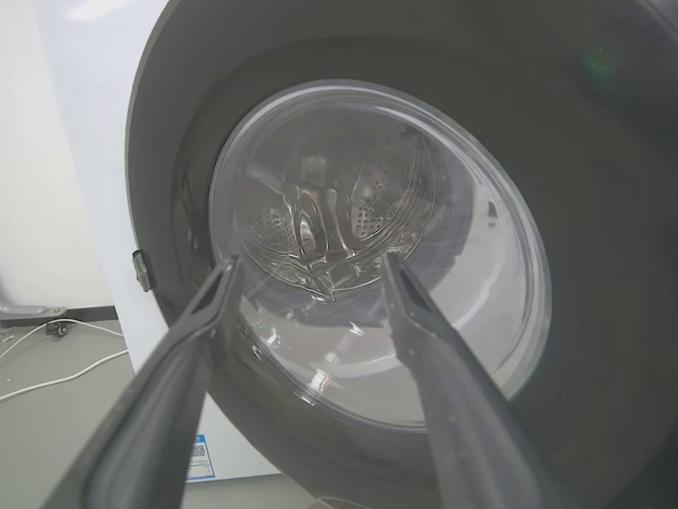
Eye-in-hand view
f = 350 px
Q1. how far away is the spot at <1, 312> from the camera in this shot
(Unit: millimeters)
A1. The spot at <1, 312> sits about 976 millimeters away.

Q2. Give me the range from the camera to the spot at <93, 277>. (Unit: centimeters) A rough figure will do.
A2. It's about 101 centimeters away.

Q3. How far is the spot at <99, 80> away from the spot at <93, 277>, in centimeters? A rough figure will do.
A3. approx 88 centimeters

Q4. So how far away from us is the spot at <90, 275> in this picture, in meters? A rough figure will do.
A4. Looks like 1.01 meters.

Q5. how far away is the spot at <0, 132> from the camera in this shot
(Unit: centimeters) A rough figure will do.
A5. Around 81 centimeters.

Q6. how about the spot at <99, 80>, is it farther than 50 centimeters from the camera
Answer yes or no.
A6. No.

